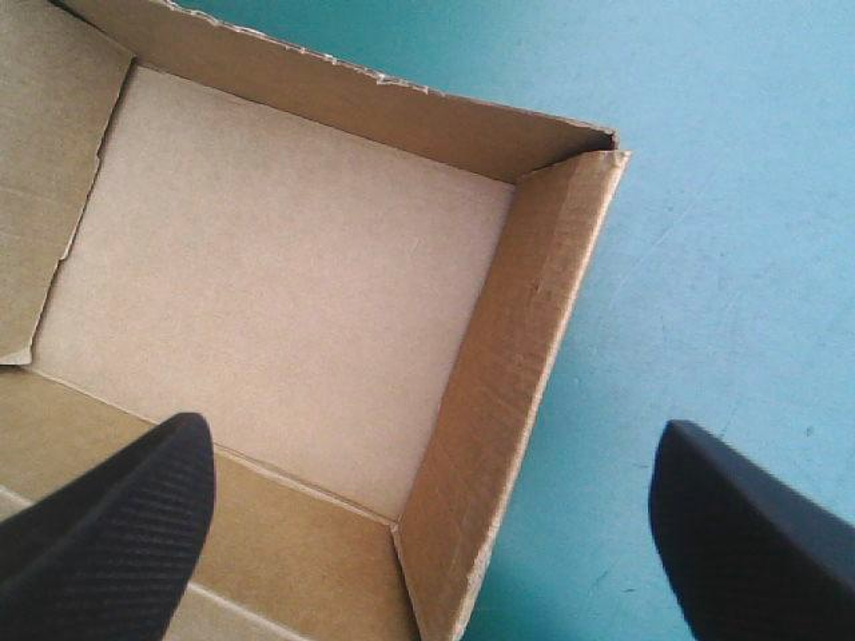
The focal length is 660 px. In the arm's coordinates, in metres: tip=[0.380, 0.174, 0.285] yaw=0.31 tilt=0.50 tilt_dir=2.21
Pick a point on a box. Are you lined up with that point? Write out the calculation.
Box: pixel (327, 254)
Where the gripper would land: (483, 415)
Error right in the picture ≈ -0.086 m
Error up in the picture ≈ 0.073 m
Picture right, in the arm's axes = (cos(yaw), sin(yaw)) = (cos(0.31), sin(0.31)) = (0.952, 0.305)
Picture up, in the arm's axes = (-sin(yaw), cos(yaw)) = (-0.305, 0.952)
Move = error right × picture right + error up × picture up = -0.086 × (0.952, 0.305) + 0.073 × (-0.305, 0.952) = (-0.104, 0.043) m
New position = tip + move = (0.380, 0.174) + (-0.104, 0.043) = (0.276, 0.217) m
Distance to move = √((-0.104)² + 0.043²) = 0.113 m
Lined up (within 0.02 m)? 0.113 ≥ 0.02, so no
